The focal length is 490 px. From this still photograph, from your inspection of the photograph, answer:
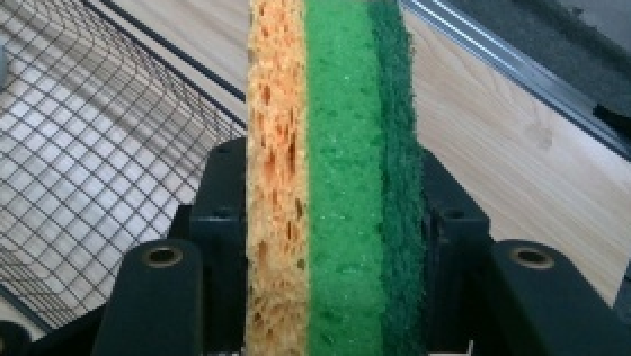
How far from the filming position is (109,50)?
0.345m

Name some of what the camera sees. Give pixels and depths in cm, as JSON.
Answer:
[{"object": "sponge", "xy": [327, 203], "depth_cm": 7.1}]

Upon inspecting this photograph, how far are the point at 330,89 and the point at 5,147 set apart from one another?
316 mm

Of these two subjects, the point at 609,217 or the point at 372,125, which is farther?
the point at 609,217

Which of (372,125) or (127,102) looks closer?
(372,125)

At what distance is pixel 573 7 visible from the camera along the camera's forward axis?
1.292 meters

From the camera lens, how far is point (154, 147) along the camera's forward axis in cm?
33.4

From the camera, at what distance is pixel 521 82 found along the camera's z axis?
116.8 centimetres

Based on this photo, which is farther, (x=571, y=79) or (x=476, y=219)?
(x=571, y=79)

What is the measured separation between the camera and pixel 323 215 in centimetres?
7.1

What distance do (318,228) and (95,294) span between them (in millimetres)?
275

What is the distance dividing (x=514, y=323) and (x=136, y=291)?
0.159 feet

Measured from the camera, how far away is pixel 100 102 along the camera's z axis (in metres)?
0.334

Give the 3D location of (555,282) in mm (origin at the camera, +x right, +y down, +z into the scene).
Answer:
(32, 14, 70)

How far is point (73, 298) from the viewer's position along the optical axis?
0.295 m

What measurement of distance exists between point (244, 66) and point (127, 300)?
1.075 ft

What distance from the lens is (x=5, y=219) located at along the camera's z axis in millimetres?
298

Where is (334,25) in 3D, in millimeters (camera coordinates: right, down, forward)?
(3, -24, 78)
